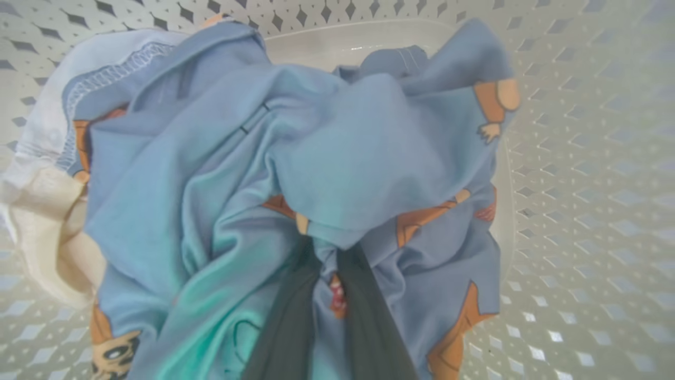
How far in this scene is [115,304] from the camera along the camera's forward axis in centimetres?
8.4

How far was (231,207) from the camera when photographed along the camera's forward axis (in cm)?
8.0

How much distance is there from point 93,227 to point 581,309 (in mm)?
192

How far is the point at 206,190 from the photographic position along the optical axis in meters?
0.078

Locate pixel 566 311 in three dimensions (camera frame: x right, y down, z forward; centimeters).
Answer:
(10.7, 5.9, 11.7)

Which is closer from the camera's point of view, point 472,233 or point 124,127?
point 124,127

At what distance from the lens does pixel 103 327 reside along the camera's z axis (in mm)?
87

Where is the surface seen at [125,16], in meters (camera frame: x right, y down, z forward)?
(-0.079, -0.063, 0.094)

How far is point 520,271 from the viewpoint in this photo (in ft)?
0.480

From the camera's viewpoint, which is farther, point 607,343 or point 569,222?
point 569,222

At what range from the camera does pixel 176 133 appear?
0.073m

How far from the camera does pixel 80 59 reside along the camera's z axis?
0.325ft

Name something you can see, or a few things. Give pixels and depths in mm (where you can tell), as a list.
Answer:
- clothes (337, 148)
- perforated basket (580, 158): 110 mm

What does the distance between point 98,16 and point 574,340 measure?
0.752 feet

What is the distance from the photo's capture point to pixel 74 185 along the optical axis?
11.3 cm

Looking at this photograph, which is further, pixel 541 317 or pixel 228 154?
pixel 541 317

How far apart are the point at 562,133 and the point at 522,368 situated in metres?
0.106

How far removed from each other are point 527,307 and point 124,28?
0.222 m
